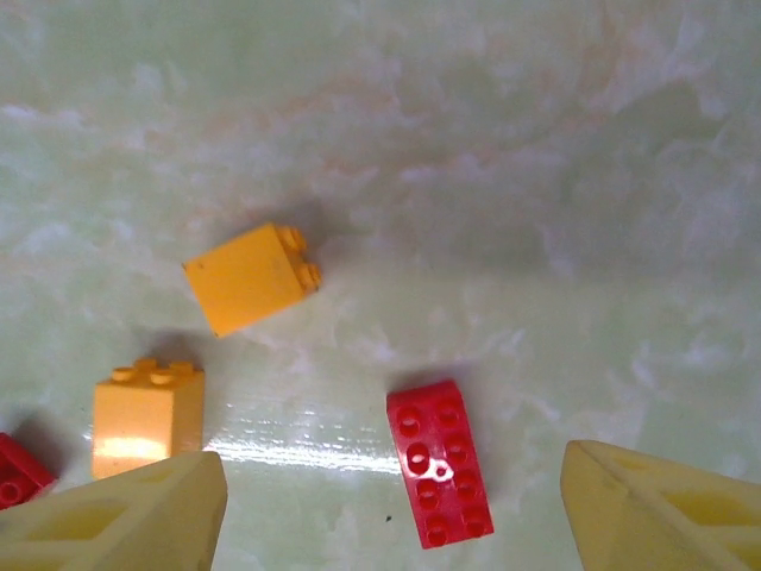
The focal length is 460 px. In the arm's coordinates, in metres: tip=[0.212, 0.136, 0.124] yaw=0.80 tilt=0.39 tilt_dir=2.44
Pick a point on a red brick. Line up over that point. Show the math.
Red brick: pixel (440, 462)
Going straight down, the gripper lands at: (398, 356)
Gap right in the image: about 0.016 m
Gap up in the image: about -0.041 m
Image right, in the arm's axes = (cos(yaw), sin(yaw)) = (cos(0.80), sin(0.80)) = (0.697, 0.717)
Image up, in the arm's axes = (-sin(yaw), cos(yaw)) = (-0.717, 0.697)
Move = gap right * image right + gap up * image up = 0.016 * (0.697, 0.717) + (-0.041) * (-0.717, 0.697) = (0.041, -0.017) m
Goal = tip + move = (0.212, 0.136) + (0.041, -0.017) = (0.253, 0.119) m
Length of the move = sqrt(0.041^2 + (-0.017)^2) = 0.044 m
Lined up before the move (within 0.02 m)? 0.044 >= 0.02, so no
